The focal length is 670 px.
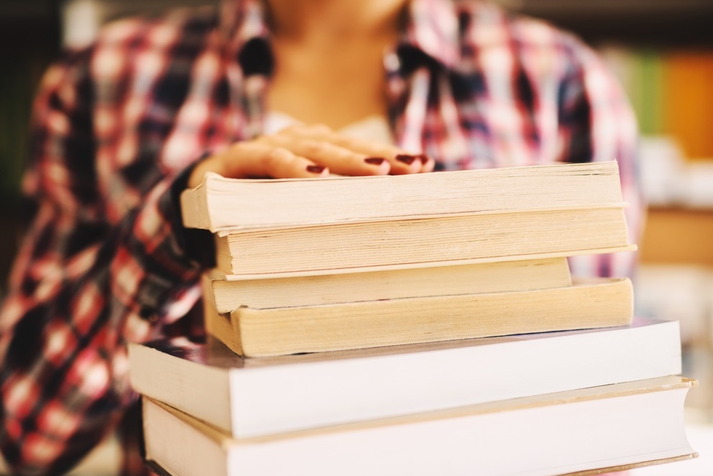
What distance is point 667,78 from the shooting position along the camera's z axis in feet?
4.03

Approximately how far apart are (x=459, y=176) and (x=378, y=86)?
1.27ft

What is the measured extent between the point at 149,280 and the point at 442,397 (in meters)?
0.25

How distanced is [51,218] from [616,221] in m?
0.57

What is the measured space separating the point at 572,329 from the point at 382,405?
0.41 feet

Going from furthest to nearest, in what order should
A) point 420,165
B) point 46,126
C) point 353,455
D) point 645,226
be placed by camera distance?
point 645,226 > point 46,126 > point 420,165 > point 353,455

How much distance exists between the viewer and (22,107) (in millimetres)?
1252

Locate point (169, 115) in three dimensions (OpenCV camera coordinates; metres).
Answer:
(-0.20, -0.13, 0.72)

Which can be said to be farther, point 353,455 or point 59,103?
point 59,103

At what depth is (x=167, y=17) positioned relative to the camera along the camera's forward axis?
799mm

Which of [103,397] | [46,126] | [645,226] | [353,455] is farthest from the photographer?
[645,226]

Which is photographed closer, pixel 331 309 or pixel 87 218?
pixel 331 309

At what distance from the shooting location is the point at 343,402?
31 centimetres

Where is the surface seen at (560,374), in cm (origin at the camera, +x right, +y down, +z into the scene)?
(11, 7, 35)

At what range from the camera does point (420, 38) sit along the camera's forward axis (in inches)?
26.6

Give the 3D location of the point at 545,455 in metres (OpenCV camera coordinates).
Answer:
(0.10, 0.11, 0.35)

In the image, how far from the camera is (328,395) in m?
0.31

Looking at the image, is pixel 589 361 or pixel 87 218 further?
pixel 87 218

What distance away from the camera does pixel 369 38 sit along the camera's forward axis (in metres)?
0.71

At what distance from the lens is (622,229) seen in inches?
14.3

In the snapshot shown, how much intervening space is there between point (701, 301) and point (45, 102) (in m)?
1.07

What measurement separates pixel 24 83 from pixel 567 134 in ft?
3.35

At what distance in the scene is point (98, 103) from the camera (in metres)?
0.72
